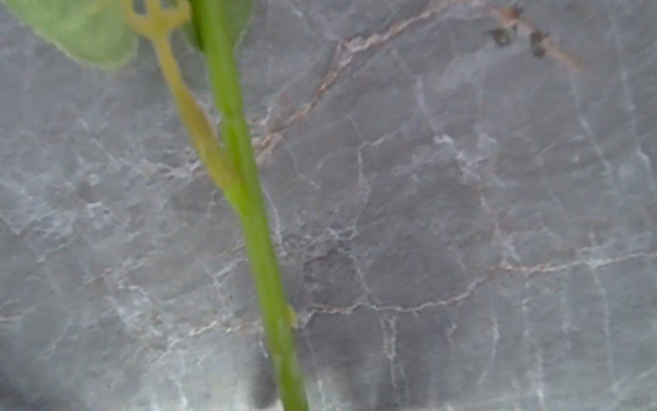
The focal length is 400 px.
Question: The green stem at x=258, y=247 is how far from the camera, in metres?
Answer: 0.094 metres from the camera.

Question: Give me the range from the camera to the point at x=500, y=110. Measure in metres.
Answer: Its depth is about 0.090 metres.

Question: What is the distance between the camera and the point at x=344, y=395, in metres?
Answer: Estimated at 0.101 metres.

